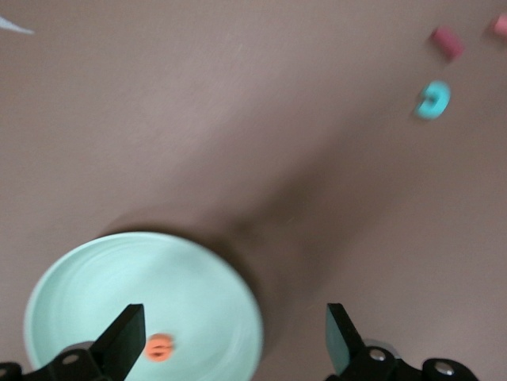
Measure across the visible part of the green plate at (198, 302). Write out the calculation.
True size ≈ 18.9 cm
Edge pixels: (27, 306), (257, 306)
Apparent size = 257 - 27 = 230 px
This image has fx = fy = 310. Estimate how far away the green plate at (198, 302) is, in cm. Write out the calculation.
Depth = focal length · true size / apparent size = 310 · 18.9 / 230 = 25.5 cm
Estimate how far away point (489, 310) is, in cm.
29.7
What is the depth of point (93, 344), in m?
0.115
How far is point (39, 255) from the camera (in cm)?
26.5
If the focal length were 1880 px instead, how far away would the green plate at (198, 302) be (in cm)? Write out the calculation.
Depth = focal length · true size / apparent size = 1880 · 18.9 / 230 = 154.5 cm
